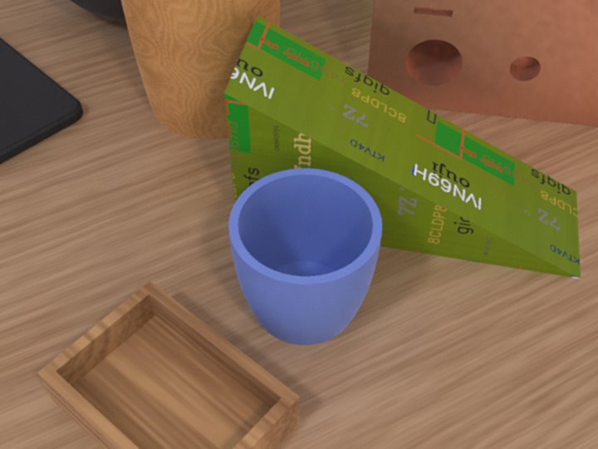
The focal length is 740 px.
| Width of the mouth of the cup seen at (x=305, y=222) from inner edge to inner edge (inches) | 2.2 |
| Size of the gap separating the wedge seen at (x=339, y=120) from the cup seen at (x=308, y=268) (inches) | 0.4 |
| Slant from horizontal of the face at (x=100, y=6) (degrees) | 62 |
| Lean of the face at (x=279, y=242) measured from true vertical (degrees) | 11 |
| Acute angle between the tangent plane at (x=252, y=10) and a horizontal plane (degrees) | 89 |
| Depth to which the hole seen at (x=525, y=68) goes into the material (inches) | 0.5 |
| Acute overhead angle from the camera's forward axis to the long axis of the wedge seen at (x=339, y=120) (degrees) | 78 |
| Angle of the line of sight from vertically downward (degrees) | 41 |
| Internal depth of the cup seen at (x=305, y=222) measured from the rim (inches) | 2.1 |
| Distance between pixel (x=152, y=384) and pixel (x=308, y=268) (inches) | 3.7 |
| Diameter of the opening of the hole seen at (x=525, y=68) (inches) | 0.7 |
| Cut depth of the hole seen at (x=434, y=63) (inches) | 1.5 |
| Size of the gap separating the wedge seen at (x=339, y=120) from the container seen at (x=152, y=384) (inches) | 2.5 |
